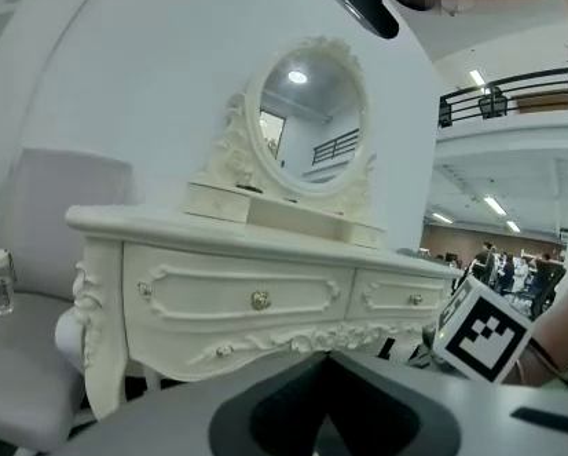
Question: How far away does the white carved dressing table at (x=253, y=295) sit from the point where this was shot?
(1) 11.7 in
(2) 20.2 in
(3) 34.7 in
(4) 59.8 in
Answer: 1

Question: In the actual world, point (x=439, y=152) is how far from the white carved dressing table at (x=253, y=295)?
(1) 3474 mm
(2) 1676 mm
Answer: 1

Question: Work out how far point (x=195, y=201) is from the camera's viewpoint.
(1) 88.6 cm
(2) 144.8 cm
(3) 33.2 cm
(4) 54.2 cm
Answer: 4

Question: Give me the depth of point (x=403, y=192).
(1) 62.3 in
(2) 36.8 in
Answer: 2

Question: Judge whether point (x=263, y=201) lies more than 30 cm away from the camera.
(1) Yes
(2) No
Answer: 1

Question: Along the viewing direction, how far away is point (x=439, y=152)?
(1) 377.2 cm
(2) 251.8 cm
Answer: 2

